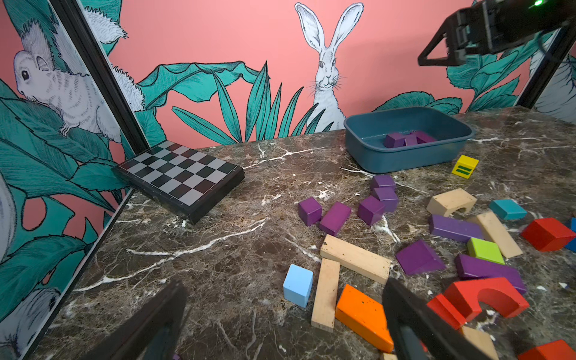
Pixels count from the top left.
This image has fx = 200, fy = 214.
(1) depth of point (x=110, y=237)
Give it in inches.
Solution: ~13.7 inches.
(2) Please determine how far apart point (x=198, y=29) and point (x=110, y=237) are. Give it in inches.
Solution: ~17.3 inches.
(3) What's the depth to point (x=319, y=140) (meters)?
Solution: ~0.555 meters.
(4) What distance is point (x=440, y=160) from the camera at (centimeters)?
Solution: ~42.3 centimeters.
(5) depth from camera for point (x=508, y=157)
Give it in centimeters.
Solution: ~44.3 centimeters.
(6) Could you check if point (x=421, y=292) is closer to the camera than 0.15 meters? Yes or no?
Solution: No.
